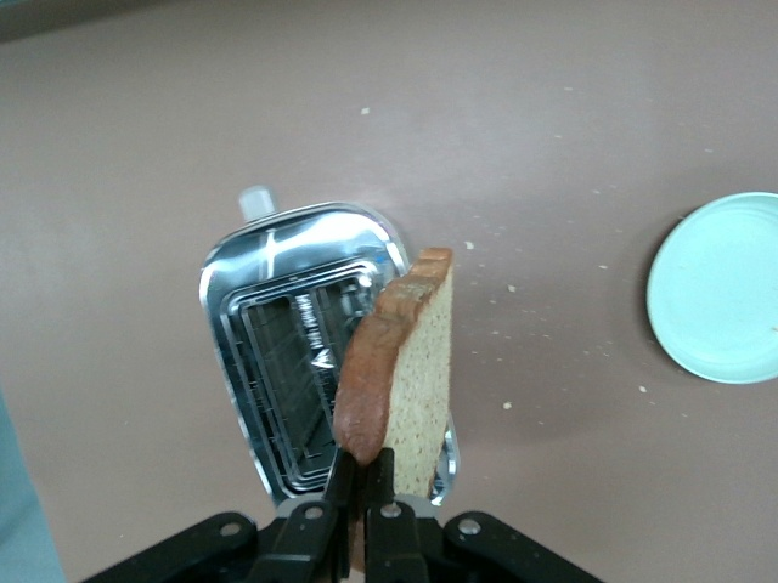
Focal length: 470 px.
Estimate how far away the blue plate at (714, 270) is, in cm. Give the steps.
Physical size ≈ 18.8 cm
Edge pixels: (712, 202), (712, 379)
Apparent size = 379 - 202 = 177 px
Distance from the camera = focal length × physical size / apparent size = 470 × 18.8 / 177 = 49.9 cm
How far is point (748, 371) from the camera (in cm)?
50.2
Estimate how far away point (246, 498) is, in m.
0.556
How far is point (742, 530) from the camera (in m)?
0.543
